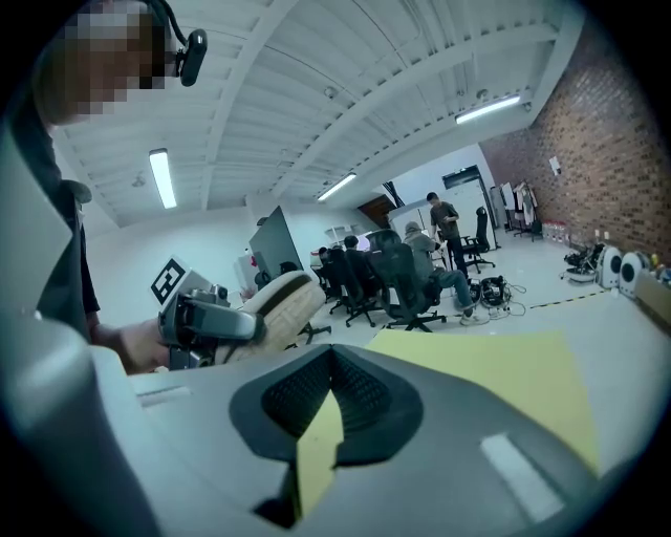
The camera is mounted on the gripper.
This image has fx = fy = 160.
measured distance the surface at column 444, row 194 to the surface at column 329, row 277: 3.75 m
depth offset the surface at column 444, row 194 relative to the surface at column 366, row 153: 0.53 m
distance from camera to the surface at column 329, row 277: 2.64 m
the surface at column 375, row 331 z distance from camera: 1.84 m
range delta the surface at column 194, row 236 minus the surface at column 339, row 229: -2.13 m
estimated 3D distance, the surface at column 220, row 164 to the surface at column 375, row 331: 3.23 m
